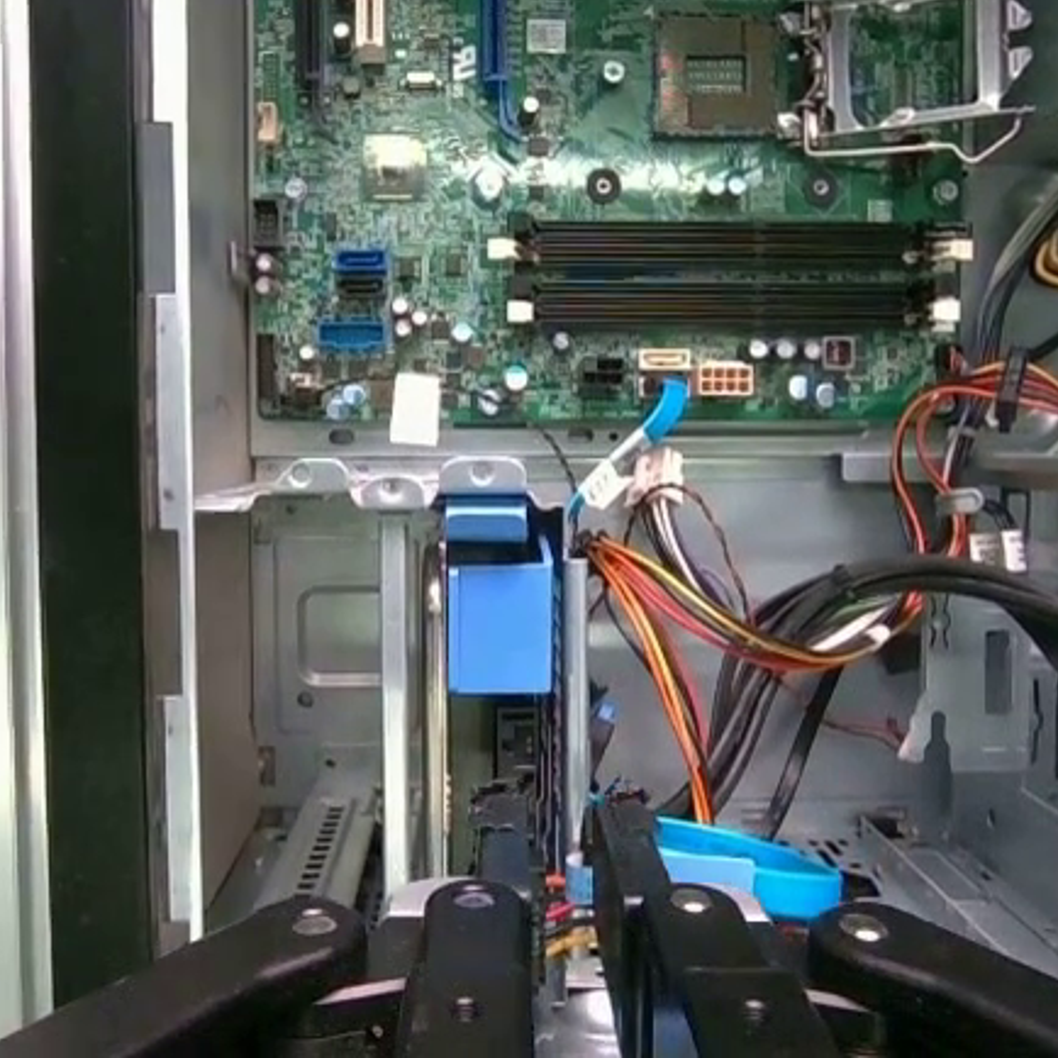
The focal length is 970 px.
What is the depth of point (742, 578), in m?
0.35
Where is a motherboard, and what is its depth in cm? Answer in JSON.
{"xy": [544, 198], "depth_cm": 33.5}
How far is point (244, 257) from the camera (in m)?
0.33
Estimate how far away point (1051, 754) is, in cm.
34.6
